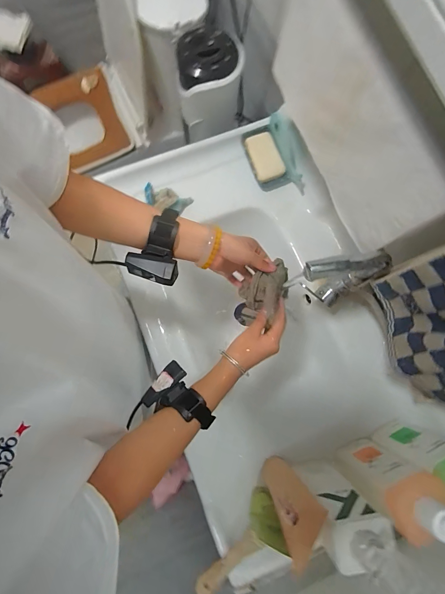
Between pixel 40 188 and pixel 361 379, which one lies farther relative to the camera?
pixel 361 379

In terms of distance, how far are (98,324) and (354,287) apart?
0.416 meters

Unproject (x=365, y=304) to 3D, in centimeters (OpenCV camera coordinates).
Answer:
(29.2, 1.5, 61.9)

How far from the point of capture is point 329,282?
0.555 m

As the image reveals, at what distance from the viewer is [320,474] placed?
0.504 metres

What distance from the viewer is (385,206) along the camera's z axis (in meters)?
0.387

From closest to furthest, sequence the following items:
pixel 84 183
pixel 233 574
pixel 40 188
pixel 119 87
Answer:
pixel 40 188, pixel 84 183, pixel 233 574, pixel 119 87

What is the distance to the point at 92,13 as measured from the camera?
133.8 cm

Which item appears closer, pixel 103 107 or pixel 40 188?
pixel 40 188

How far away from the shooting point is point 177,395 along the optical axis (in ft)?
1.403

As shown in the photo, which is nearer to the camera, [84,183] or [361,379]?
[84,183]

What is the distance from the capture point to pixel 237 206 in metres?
0.669

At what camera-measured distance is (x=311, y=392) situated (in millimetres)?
647

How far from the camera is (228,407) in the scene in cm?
64.7

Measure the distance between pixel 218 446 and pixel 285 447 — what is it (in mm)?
132

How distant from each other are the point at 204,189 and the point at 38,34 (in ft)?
4.640

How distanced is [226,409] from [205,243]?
0.382m

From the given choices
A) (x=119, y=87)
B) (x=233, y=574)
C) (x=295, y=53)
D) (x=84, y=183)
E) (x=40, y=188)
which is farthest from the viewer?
(x=119, y=87)

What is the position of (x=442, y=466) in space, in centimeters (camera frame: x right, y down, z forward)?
(29.5, 22.7, 40.7)

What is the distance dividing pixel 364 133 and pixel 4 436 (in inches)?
18.32

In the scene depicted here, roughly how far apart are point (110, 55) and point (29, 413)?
1361 mm

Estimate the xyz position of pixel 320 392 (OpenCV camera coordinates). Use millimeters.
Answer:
(207, 202, 641)

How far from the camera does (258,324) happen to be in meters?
0.467
